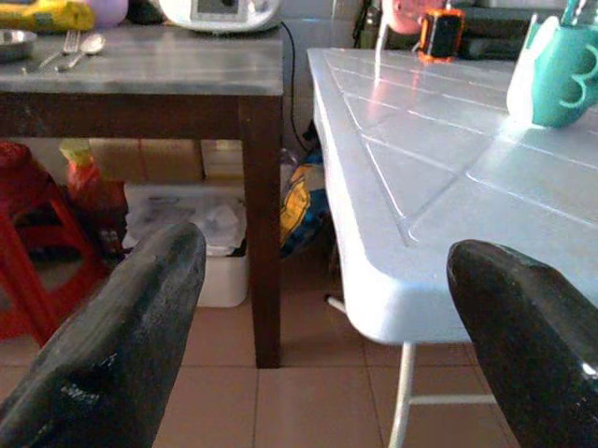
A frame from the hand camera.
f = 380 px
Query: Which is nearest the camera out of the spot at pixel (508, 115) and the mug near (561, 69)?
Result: the mug near (561, 69)
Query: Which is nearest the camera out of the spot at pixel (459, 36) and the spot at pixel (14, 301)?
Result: the spot at pixel (459, 36)
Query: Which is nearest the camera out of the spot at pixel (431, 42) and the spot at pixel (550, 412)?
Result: the spot at pixel (550, 412)
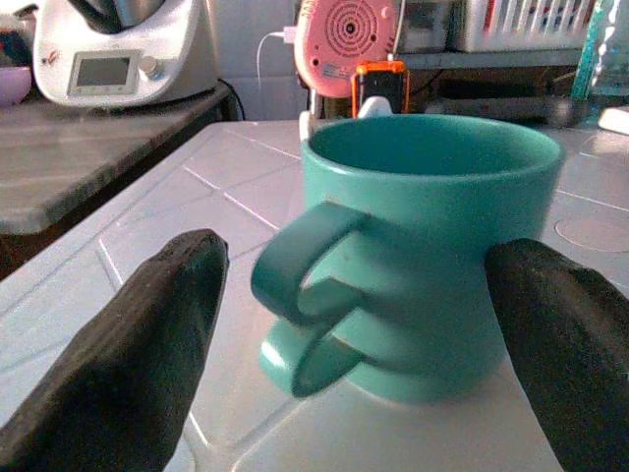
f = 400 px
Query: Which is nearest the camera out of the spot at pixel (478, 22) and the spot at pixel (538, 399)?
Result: the spot at pixel (538, 399)
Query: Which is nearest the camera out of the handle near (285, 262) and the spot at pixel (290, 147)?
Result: the handle near (285, 262)
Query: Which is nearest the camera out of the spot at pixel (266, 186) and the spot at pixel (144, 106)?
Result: the spot at pixel (266, 186)
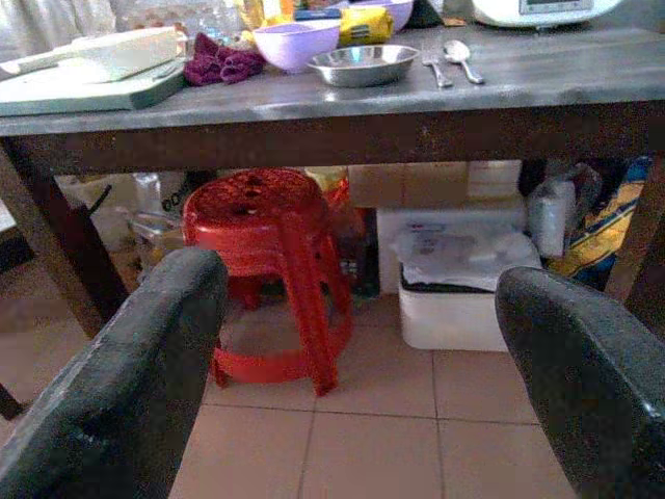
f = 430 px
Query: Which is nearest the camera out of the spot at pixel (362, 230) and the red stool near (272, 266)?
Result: the red stool near (272, 266)
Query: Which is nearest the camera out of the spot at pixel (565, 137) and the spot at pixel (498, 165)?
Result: the spot at pixel (565, 137)
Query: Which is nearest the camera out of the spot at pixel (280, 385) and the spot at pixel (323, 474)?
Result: the spot at pixel (323, 474)
